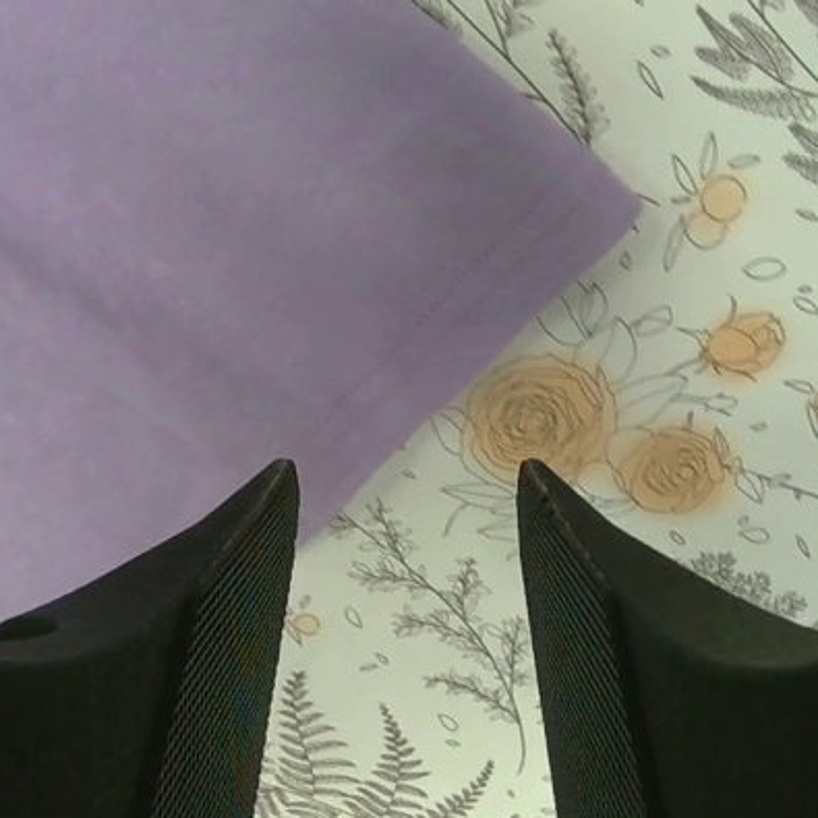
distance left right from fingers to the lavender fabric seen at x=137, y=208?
Left: 6.3 cm.
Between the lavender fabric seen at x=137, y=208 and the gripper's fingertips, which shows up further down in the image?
The gripper's fingertips.
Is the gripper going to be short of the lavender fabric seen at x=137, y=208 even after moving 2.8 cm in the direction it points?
Yes.
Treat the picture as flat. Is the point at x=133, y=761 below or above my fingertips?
Below.
